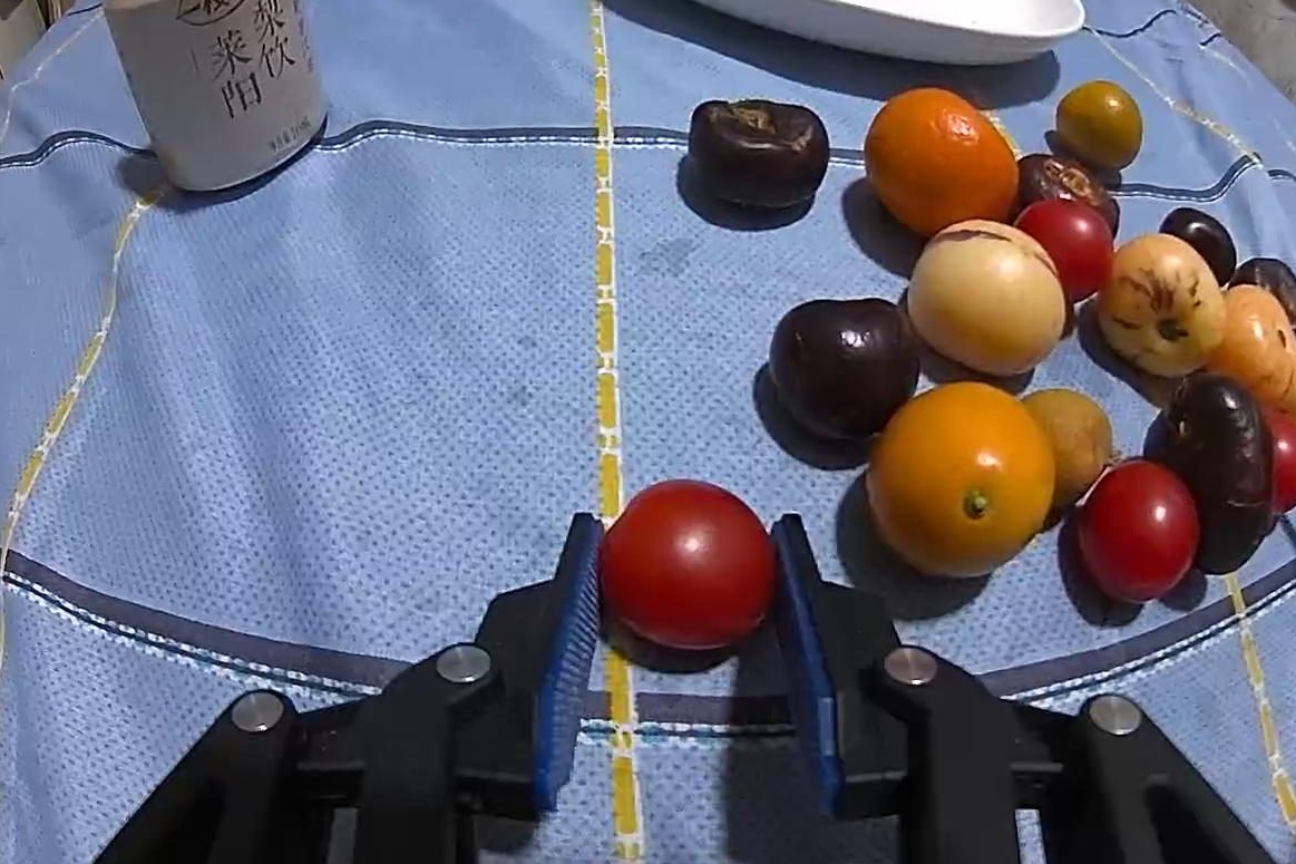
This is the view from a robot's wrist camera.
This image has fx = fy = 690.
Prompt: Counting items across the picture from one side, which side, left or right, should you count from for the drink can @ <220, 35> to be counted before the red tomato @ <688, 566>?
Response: left

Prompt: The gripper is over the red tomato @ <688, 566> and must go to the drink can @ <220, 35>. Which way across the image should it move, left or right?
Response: left

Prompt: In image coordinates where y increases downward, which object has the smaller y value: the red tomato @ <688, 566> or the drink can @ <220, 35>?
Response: the drink can

